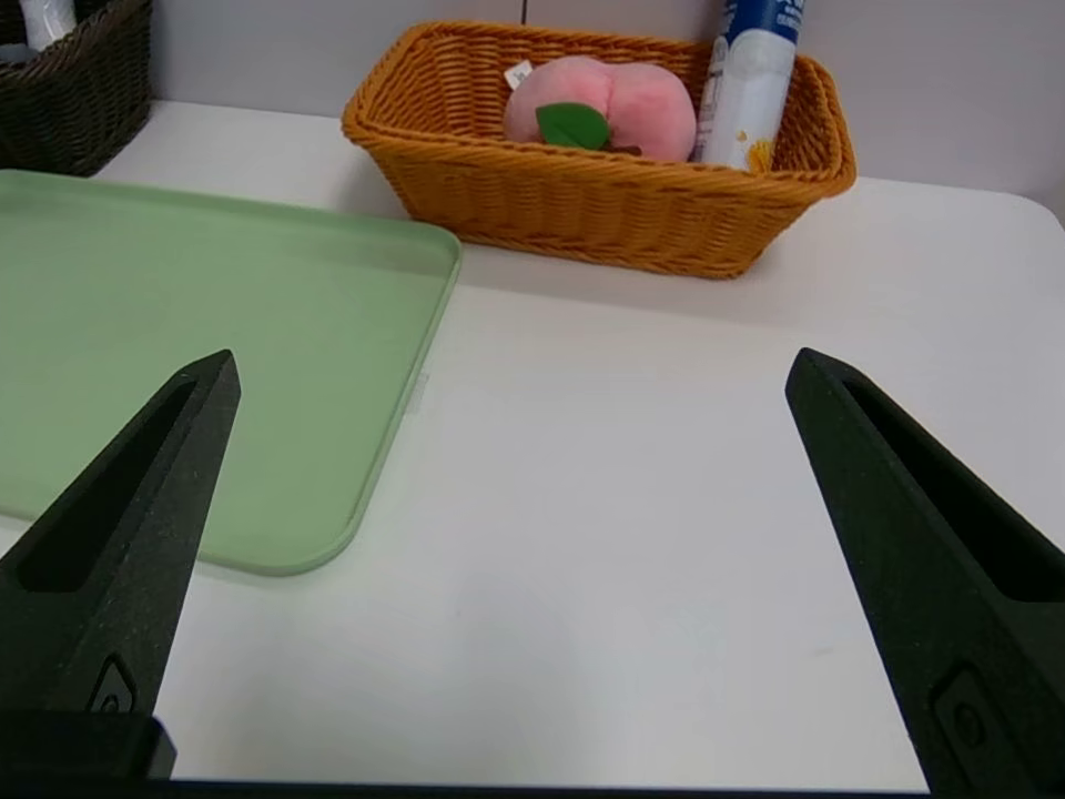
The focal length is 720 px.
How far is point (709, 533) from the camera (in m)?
0.33
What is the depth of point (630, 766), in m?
0.25
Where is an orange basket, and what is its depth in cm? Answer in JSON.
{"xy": [617, 209], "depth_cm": 42.4}
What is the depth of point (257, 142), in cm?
59.5
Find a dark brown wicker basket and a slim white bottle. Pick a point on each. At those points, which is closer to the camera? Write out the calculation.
Dark brown wicker basket: pixel (46, 114), depth ~ 48.9 cm
Slim white bottle: pixel (756, 46), depth ~ 43.1 cm
Depths: 43.1 < 48.9
Closer: slim white bottle
